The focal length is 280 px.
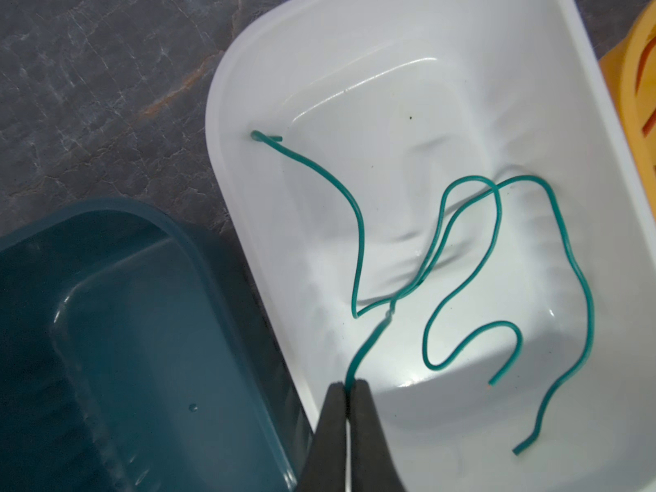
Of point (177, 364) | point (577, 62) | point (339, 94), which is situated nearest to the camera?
point (577, 62)

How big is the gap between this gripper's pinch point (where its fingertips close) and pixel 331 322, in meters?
0.087

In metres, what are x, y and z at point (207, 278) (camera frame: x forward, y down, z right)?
(0.126, 0.013, -0.053)

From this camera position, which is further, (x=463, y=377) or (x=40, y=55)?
(x=40, y=55)

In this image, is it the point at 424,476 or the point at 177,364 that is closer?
the point at 424,476

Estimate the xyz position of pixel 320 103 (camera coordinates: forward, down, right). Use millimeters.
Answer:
(171, -83, -4)

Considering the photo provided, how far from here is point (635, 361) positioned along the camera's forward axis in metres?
0.125

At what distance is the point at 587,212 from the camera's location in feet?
0.414

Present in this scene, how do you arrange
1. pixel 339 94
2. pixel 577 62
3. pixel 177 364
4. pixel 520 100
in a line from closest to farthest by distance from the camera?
pixel 577 62, pixel 520 100, pixel 339 94, pixel 177 364

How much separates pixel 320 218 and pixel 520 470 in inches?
6.65

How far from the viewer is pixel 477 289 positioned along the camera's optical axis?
0.175 meters

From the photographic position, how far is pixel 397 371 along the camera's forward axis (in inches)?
7.20

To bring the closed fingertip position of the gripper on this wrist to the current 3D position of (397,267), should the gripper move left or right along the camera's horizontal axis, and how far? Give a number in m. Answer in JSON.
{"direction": "right", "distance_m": 0.042}

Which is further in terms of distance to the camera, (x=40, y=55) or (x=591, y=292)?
(x=40, y=55)

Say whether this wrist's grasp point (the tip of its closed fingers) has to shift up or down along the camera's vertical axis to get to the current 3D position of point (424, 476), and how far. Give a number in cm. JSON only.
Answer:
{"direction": "down", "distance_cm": 7.0}

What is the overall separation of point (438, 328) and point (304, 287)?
0.092 m

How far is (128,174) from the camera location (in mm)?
199

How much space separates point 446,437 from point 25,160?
0.335 meters

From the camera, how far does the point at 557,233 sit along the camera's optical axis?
0.486ft

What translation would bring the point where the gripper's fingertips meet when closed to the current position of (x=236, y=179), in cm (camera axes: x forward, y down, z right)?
(3.5, -7.8, -4.6)

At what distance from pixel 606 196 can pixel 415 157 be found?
9.5 centimetres

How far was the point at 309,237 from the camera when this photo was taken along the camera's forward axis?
0.596ft

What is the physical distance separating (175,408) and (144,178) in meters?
0.151

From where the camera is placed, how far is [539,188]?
14.9 centimetres

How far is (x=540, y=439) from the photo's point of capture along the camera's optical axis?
149mm

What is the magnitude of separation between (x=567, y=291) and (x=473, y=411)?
9.0 cm

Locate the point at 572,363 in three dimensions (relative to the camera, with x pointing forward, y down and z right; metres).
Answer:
(0.157, 0.065, 0.145)
